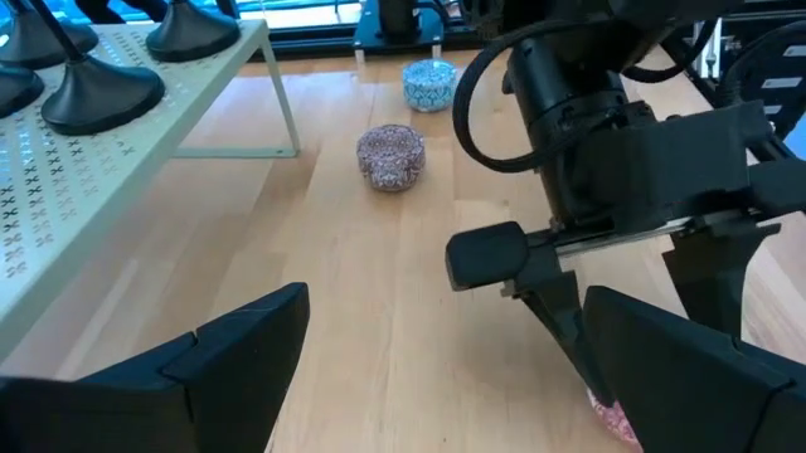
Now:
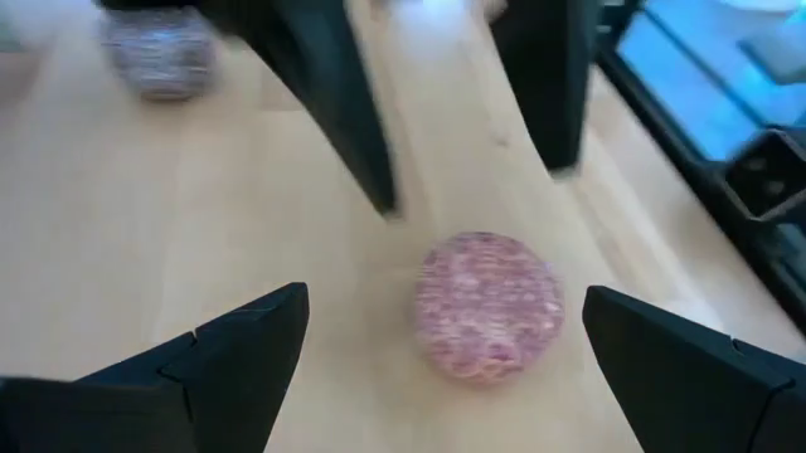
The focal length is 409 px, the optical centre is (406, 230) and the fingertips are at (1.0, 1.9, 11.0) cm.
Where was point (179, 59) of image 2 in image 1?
[404, 166]
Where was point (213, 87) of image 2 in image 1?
[420, 181]
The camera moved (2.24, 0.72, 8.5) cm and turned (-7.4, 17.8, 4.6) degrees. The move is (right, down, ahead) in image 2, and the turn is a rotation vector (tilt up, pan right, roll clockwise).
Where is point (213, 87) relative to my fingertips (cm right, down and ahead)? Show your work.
Same point in image 1: (420, 181)
Lens distortion: small
Corrected for the turn = (420, 181) rotated by (7.4, -17.8, -4.6) degrees = (282, 127)
Parallax in x = 282 − 213 = 69 px
Pixels from centre = 282 − 406 = -124 px
Depth = (focal length × move right − pixels from centre × move ahead) / parallax = (409 × 2.24 − (-124) × 8.5) / 69 = (916.16 − (-1054)) / 69 = 1970.16 / 69 = 28.6 cm
Right of the camera ≈ -13.7 cm
Down from the camera ≈ -10.1 cm
Offset = (right, down, depth) − fingertips = (-13.7, -10.1, 28.6) − (1.0, 1.9, 11.0) = (-14.7, -12.0, 17.6) cm
Would closing now pinch that exact spot? no
